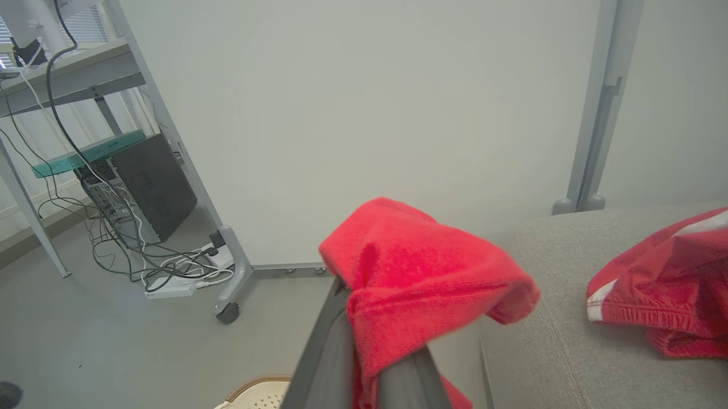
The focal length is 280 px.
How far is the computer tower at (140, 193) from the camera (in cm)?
131.9
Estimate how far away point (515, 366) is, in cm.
32.9
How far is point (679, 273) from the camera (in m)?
0.216
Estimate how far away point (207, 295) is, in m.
0.996
